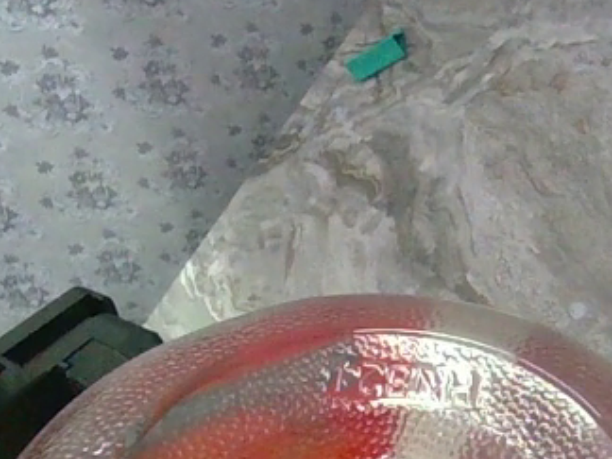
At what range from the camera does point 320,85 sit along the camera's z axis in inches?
26.88

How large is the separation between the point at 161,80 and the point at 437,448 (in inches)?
25.02

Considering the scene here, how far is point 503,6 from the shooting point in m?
0.565

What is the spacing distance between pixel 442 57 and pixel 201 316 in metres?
0.304

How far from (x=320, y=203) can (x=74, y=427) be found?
1.789 ft

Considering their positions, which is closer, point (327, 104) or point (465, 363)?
point (465, 363)

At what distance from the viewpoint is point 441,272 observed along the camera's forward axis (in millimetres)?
502

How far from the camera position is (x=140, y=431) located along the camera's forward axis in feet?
0.244

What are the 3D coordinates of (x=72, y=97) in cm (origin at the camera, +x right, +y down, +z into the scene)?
(-19.2, -10.8, 64.9)

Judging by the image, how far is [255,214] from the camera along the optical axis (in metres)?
0.675

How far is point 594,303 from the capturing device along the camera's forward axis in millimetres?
416

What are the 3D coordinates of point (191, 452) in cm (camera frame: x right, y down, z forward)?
(-1.2, 2.3, 7.4)

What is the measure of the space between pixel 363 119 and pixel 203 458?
0.563m

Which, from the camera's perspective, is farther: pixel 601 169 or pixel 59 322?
pixel 601 169

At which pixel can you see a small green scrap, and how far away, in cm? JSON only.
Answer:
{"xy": [378, 51], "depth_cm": 62.2}

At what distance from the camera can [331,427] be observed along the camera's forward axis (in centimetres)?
7.8

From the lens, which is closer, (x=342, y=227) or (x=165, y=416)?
(x=165, y=416)

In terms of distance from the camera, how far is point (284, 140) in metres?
0.689
